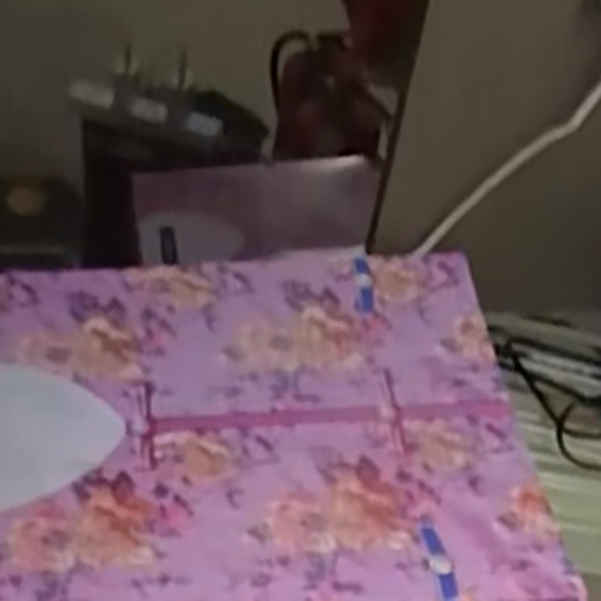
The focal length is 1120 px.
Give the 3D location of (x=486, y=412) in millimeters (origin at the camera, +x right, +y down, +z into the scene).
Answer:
(119, 72, 722)

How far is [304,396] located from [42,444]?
0.559ft

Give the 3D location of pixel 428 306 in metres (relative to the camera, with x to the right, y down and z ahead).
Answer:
(0.089, 0.004, 0.792)

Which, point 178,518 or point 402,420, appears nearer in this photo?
point 178,518

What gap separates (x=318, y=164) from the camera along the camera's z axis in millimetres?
1824

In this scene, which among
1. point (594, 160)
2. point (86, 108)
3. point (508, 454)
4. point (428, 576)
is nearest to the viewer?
point (428, 576)

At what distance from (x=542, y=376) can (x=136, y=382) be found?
293 mm

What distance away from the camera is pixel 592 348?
838 mm

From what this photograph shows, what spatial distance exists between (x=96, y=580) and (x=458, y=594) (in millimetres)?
198

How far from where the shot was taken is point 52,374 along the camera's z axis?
0.732m

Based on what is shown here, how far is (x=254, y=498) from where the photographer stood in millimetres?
657

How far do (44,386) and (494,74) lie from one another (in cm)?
35.4

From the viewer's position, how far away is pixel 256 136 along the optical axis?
1.898 metres

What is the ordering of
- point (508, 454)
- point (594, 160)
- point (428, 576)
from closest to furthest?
point (428, 576), point (508, 454), point (594, 160)

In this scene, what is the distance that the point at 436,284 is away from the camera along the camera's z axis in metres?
0.804

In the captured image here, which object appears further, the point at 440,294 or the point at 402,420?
the point at 440,294

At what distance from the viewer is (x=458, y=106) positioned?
74.8 centimetres

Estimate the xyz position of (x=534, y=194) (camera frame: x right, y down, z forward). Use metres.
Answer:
(0.164, -0.074, 0.800)

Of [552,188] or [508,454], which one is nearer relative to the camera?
[508,454]

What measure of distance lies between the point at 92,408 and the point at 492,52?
1.110 feet

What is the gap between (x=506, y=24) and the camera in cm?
71.0

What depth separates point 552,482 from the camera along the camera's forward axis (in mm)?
741

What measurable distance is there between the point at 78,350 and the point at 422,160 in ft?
0.878
